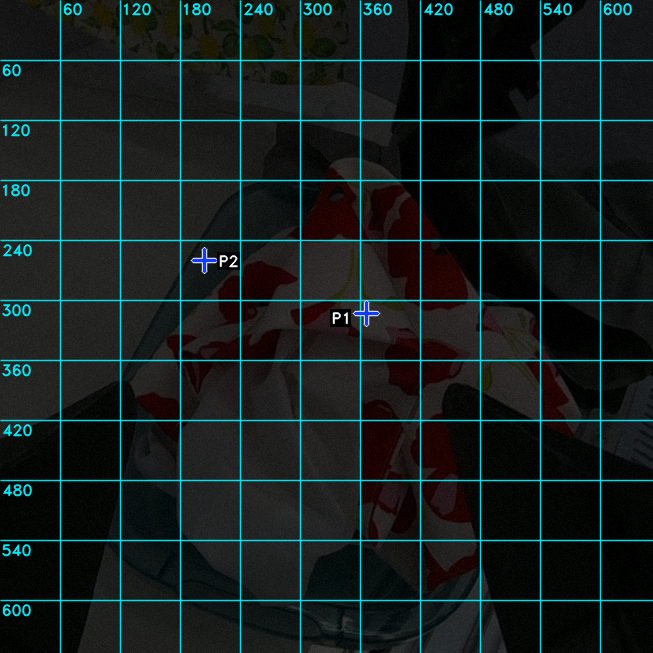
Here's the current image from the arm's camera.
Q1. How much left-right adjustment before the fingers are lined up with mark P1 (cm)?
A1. right by 3.1 cm

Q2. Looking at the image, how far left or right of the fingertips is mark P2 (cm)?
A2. left by 7.7 cm

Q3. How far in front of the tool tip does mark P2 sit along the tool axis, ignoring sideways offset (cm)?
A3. 23.8 cm

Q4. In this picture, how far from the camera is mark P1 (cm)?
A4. 23.3 cm

